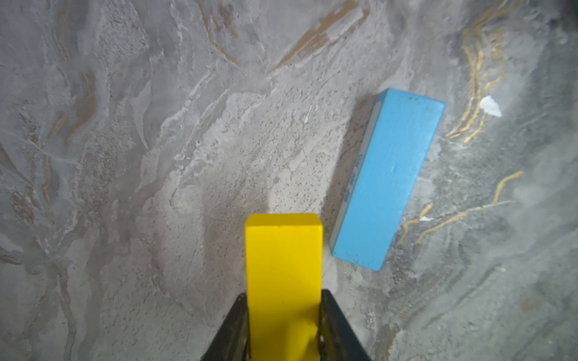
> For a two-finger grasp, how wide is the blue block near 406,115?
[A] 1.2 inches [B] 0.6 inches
[A] 1.2 inches
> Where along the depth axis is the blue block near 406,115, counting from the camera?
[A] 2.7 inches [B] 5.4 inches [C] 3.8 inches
[C] 3.8 inches
